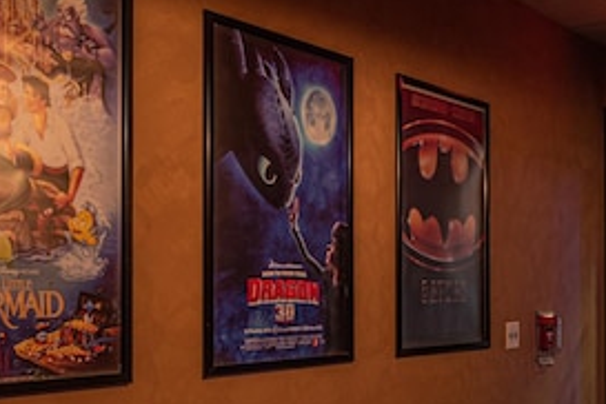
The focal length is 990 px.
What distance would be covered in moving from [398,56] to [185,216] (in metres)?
1.47

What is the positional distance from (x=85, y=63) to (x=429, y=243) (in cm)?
196

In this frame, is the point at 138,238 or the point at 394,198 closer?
the point at 138,238

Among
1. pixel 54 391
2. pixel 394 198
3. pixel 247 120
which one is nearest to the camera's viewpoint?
pixel 54 391

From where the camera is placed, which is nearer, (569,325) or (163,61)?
(163,61)

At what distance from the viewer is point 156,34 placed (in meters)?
3.14

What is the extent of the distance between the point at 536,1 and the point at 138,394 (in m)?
3.12

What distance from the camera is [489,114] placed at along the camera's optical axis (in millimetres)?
4862

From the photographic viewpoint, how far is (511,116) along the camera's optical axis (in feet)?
16.6

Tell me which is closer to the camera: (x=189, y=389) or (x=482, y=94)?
(x=189, y=389)

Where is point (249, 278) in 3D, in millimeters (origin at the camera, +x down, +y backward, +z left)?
(263, -3404, 180)

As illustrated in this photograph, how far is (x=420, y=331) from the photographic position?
4281 millimetres

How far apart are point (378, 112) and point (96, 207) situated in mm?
1556

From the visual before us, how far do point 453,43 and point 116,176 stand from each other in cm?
217

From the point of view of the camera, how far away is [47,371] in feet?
9.09

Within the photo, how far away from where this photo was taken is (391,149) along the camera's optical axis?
4.18 m

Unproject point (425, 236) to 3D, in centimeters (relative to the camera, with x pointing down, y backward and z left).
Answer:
(15, -435, -54)

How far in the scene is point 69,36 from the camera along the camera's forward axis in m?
2.89

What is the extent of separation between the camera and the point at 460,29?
15.3ft

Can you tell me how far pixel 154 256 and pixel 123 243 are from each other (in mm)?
141

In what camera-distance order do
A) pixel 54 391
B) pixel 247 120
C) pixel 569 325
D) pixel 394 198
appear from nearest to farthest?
pixel 54 391 < pixel 247 120 < pixel 394 198 < pixel 569 325

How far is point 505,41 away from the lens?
5.02 metres

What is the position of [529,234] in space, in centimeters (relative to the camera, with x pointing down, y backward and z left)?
(17, -517, -120)
